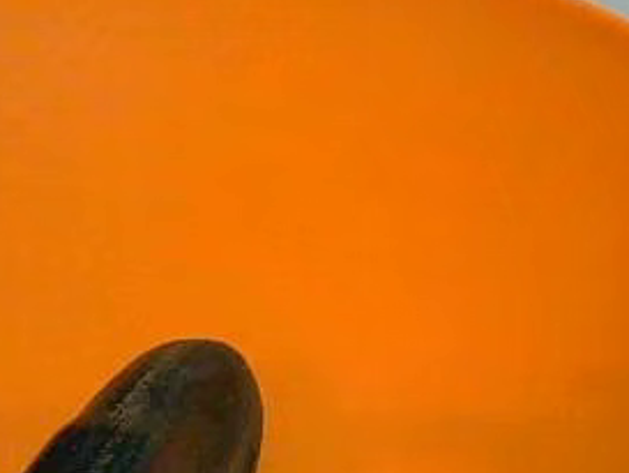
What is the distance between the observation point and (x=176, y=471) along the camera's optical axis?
0.269 feet

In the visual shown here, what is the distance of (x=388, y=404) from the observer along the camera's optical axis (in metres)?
0.110

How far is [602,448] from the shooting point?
0.311ft

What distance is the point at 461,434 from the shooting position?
0.342 ft

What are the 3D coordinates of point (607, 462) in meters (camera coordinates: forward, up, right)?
(0.093, -0.024, 0.030)

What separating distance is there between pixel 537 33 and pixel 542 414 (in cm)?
6.6

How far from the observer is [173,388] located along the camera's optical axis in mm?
86

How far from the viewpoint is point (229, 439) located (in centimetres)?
9.7

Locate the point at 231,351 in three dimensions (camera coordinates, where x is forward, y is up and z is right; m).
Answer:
(0.101, -0.012, -0.009)

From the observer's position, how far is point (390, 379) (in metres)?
0.112

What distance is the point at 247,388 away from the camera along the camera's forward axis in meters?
0.103

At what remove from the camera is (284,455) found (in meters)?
0.108

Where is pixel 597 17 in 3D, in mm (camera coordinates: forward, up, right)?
(139, 33, 43)
